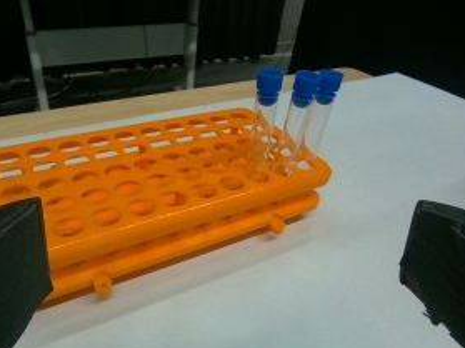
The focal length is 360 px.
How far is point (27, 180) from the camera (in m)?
0.242
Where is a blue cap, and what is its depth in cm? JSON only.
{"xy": [305, 82], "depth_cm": 22.4}
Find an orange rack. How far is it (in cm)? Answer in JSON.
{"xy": [152, 193], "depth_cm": 23.8}
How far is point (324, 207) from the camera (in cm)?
32.0
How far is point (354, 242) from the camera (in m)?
0.286
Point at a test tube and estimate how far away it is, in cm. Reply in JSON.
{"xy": [269, 77], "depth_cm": 21.8}
